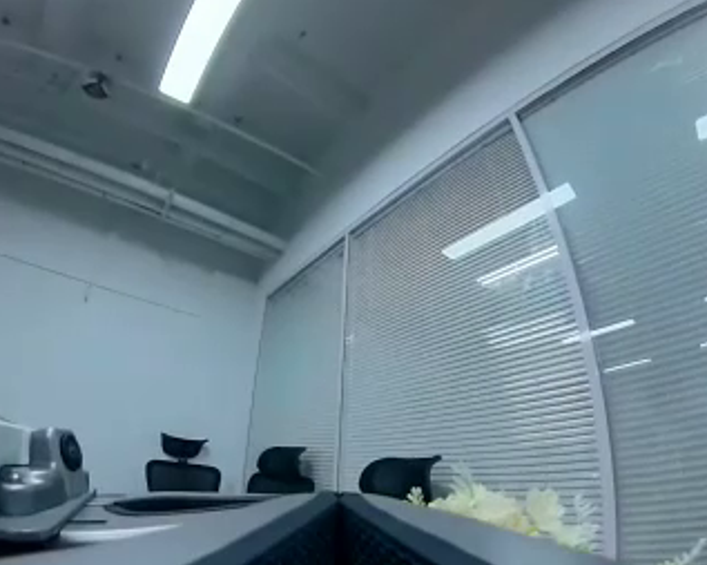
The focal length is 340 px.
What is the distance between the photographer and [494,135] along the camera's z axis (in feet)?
4.360

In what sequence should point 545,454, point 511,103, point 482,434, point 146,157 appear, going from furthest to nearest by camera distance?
point 146,157
point 511,103
point 482,434
point 545,454

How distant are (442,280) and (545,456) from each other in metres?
0.724

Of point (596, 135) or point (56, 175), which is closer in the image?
point (596, 135)

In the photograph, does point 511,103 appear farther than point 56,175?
No

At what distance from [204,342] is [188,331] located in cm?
14.6

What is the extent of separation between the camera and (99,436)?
5.565 feet

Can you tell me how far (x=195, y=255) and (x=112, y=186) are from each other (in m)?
0.856

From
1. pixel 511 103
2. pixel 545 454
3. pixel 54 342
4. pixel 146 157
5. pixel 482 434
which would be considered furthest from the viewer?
pixel 146 157

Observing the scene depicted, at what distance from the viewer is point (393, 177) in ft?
5.892

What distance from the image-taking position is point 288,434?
172.0 cm

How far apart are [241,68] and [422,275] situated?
6.888 feet

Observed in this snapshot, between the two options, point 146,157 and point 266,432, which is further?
point 146,157

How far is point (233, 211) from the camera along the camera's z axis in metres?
2.825

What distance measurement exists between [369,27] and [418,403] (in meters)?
2.337

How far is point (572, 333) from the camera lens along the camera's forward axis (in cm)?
82.1

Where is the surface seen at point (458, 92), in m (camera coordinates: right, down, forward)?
(0.528, -0.974, 1.604)

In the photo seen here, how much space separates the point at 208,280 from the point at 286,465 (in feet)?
5.711

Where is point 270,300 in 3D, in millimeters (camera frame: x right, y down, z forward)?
(-643, 132, 2579)

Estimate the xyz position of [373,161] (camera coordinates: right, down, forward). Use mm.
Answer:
(122, -738, 2035)

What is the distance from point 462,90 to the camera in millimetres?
1583

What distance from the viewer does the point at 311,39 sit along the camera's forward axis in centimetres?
211.7

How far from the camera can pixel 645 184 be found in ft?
2.552
